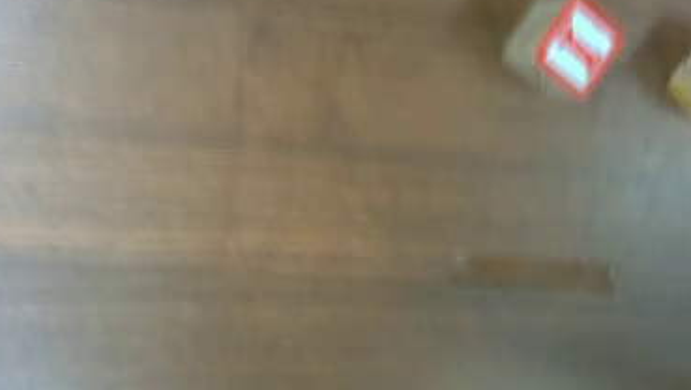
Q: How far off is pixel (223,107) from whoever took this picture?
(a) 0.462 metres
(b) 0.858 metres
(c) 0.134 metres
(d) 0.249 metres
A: d
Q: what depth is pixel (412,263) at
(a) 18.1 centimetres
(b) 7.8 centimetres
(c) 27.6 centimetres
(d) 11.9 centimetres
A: c
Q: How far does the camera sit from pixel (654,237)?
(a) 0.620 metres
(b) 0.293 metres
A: b
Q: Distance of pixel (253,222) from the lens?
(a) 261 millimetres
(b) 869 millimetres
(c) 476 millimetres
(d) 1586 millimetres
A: a
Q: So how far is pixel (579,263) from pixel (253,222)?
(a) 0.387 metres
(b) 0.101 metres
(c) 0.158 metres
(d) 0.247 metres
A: c
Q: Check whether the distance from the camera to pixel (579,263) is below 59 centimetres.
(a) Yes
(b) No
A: a
